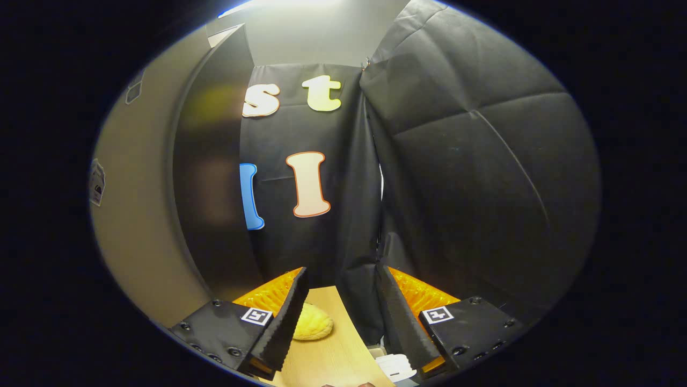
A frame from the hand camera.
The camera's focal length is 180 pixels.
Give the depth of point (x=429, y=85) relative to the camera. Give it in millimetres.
~297 mm.

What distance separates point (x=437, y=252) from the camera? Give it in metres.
~0.42 m.

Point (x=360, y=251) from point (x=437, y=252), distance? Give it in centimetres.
~44 cm.

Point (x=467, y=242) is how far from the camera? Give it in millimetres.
~299 mm.

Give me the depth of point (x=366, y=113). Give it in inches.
~29 in.

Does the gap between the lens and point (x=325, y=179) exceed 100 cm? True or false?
False.

